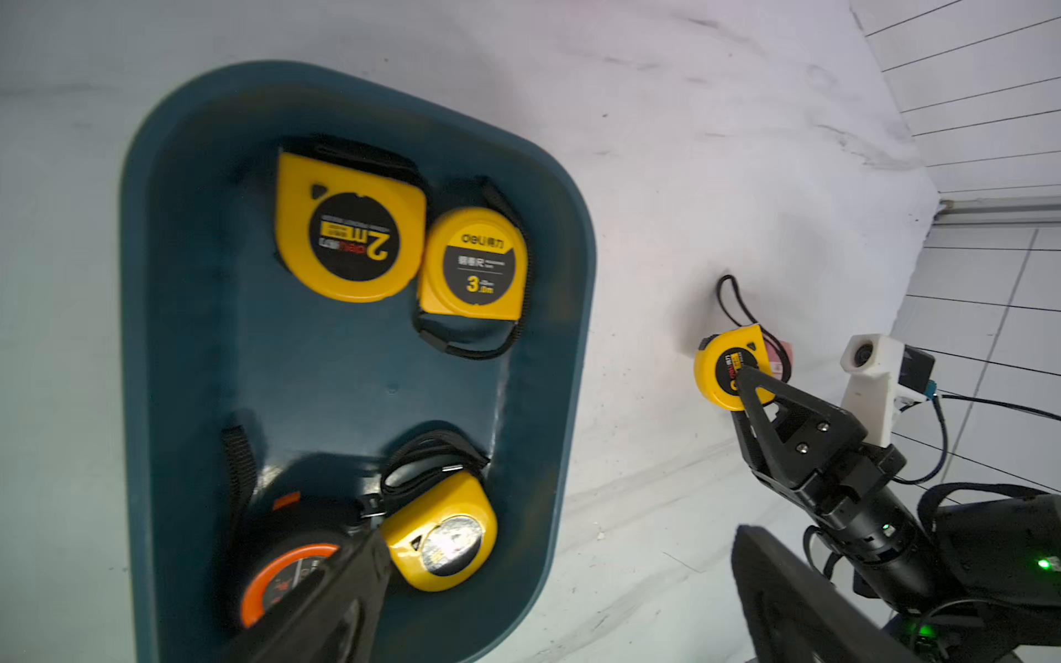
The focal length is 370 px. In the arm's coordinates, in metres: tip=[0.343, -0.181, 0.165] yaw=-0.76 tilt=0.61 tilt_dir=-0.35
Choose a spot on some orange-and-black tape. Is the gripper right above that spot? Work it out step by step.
Orange-and-black tape: pixel (287, 574)
Going straight down, the gripper lands at: (411, 374)
Error right in the picture ≈ -0.067 m
Error up in the picture ≈ -0.065 m
Picture right, in the arm's axes = (cos(yaw), sin(yaw)) = (cos(-0.76), sin(-0.76)) = (0.725, -0.689)
Picture up, in the arm's axes = (-sin(yaw), cos(yaw)) = (0.689, 0.725)
Move = error right × picture right + error up × picture up = -0.067 × (0.725, -0.689) + (-0.065) × (0.689, 0.725) = (-0.093, -0.001) m
Goal = tip + move = (0.343, -0.181) + (-0.093, -0.001) = (0.250, -0.182) m
Length of the move = √((-0.093)² + (-0.001)²) = 0.093 m
Lined up (within 0.02 m)? 0.093 ≥ 0.02, so no
